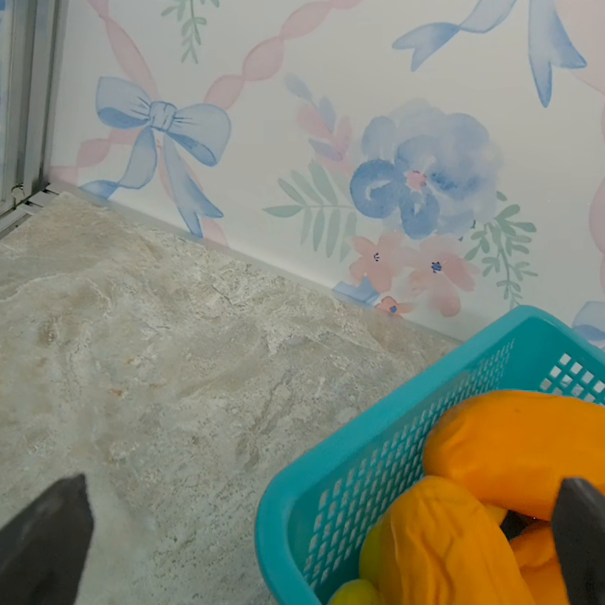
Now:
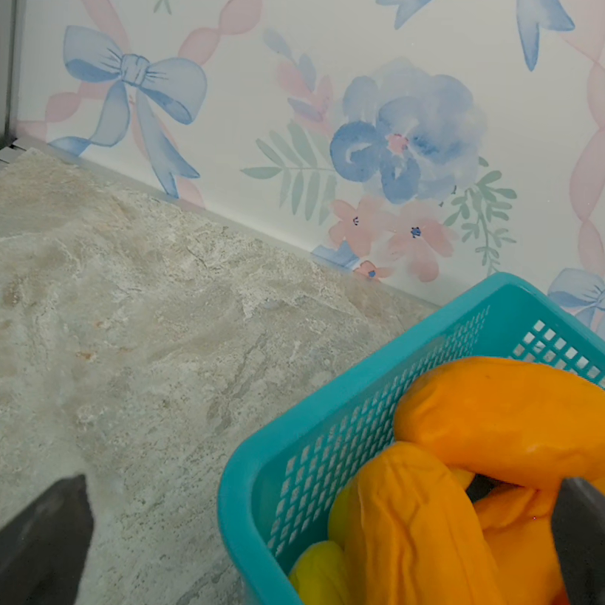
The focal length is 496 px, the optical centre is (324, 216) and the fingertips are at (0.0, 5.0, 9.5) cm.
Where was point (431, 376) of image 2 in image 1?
[459, 409]
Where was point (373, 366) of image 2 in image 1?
[398, 401]
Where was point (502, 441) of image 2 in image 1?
[534, 476]
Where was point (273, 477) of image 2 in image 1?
[307, 511]
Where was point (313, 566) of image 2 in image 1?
[347, 604]
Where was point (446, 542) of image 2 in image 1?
[483, 577]
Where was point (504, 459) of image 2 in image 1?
[537, 494]
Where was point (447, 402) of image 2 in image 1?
[476, 436]
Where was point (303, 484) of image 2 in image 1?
[335, 519]
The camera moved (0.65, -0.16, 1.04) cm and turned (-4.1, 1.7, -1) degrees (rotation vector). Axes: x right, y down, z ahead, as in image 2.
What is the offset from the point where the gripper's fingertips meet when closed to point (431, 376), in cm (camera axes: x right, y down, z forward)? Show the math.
Match in image 1: (459, 409)
Lens distortion: small
Without the rotation = (459, 409) rotated by (4.1, -1.7, 1) degrees = (437, 370)
Disparity in x = 437 - 431 = 6 px, too small to triangulate
Estimated depth ~ 32.5 cm
Right of the camera ~ 7.1 cm
Down from the camera ~ 9.8 cm
From the fingertips = (right, down, depth) - fingertips = (7.1, 9.8, 32.5) - (0.0, 5.0, 9.5) = (7.1, 4.8, 23.0) cm
Between the fingers? no
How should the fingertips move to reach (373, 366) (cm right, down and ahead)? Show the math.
Match in image 1: (398, 401)
Lens distortion: small
Without the rotation = (398, 401) rotated by (4.1, -1.7, 1) degrees = (379, 362)
Disparity in x = 379 - 373 = 6 px, too small to triangulate
Estimated depth ~ 29.4 cm
Right of the camera ~ 2.9 cm
Down from the camera ~ 8.3 cm
From the fingertips = (right, down, depth) - fingertips = (2.9, 8.3, 29.4) - (0.0, 5.0, 9.5) = (2.9, 3.3, 19.9) cm
Between the fingers? no
